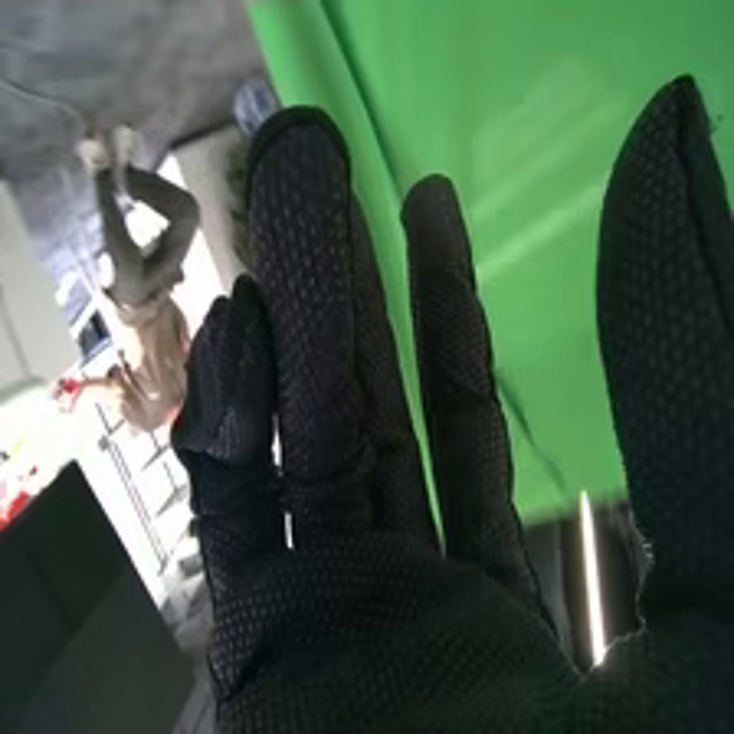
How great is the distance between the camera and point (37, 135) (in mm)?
1630

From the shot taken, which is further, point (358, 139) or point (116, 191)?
point (116, 191)

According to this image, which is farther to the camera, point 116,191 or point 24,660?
point 116,191

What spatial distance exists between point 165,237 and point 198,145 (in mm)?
754

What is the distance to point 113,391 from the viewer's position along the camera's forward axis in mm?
1986

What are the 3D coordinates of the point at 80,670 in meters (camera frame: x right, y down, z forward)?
(-0.496, 0.294, 0.627)

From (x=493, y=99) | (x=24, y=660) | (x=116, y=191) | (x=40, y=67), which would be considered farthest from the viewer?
(x=116, y=191)

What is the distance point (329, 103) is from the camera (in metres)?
1.201

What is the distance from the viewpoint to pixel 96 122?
1806 millimetres

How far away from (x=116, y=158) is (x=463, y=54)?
73.49 inches

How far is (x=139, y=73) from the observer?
1.750m

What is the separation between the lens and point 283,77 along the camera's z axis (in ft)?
3.992

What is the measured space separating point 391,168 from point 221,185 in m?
1.981

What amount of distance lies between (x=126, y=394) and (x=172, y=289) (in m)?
0.408

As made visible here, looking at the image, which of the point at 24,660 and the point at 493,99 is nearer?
the point at 24,660

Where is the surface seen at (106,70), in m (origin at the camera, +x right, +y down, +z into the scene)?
(-1.159, -0.726, 1.610)

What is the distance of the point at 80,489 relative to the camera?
690 mm

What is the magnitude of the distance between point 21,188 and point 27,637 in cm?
180.9

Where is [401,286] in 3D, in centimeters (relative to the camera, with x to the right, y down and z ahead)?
(10.5, -14.9, 126.4)

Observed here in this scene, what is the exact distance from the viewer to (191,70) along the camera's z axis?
6.583 feet

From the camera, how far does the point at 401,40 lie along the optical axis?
1.076m

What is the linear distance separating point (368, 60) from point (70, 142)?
5.260ft

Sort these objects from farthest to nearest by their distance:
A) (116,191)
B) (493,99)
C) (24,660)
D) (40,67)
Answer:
(116,191)
(40,67)
(493,99)
(24,660)
